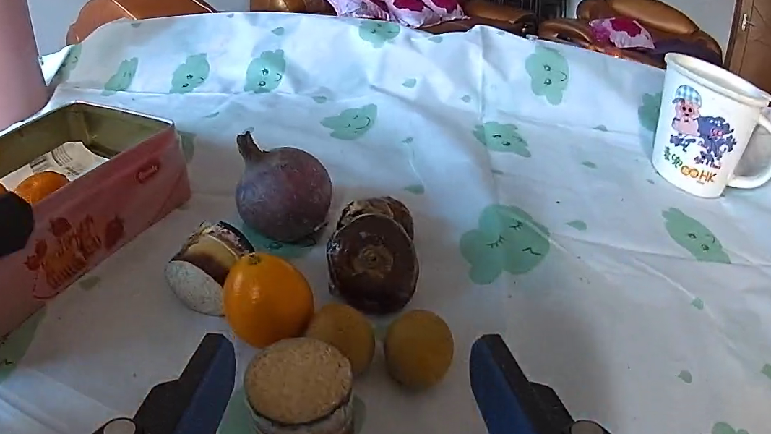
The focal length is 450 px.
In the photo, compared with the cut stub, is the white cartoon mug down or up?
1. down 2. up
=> 2
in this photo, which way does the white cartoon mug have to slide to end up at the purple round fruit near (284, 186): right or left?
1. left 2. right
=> 1
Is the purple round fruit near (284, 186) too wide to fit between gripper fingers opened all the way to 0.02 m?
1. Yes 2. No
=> 1
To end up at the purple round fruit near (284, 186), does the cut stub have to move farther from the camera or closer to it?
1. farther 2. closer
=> 1
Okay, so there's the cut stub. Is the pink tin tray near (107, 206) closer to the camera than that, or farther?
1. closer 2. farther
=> 2
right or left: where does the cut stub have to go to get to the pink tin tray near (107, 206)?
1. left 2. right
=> 1
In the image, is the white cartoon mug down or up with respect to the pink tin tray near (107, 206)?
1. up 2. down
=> 1
